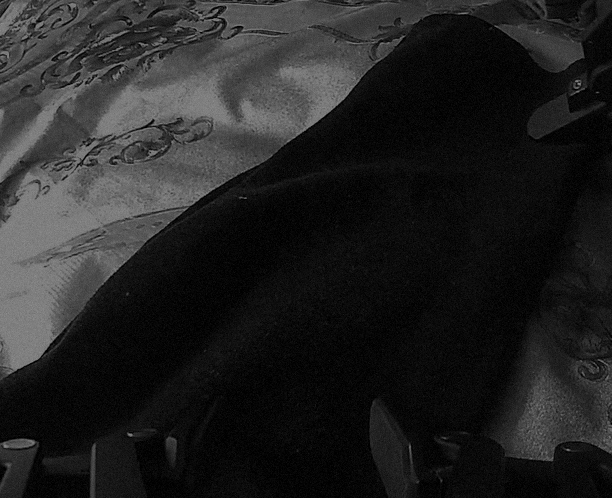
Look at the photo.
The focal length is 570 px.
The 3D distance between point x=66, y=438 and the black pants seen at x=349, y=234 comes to twelve centimetres.
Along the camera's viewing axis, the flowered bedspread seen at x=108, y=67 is forty-three centimetres out.
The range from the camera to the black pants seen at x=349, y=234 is twenty centimetres.
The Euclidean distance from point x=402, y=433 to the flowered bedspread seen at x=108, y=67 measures forty-one centimetres.
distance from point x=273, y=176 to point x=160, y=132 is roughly fifteen centimetres
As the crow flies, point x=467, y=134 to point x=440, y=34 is six centimetres.
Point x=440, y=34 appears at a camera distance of twenty-six centimetres.
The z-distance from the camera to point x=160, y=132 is thirty-four centimetres.
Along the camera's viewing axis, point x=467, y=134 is twenty-four centimetres out.
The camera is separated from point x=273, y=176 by twenty-two centimetres.
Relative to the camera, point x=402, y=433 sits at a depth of eleven centimetres.
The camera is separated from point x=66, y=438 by fifteen centimetres.
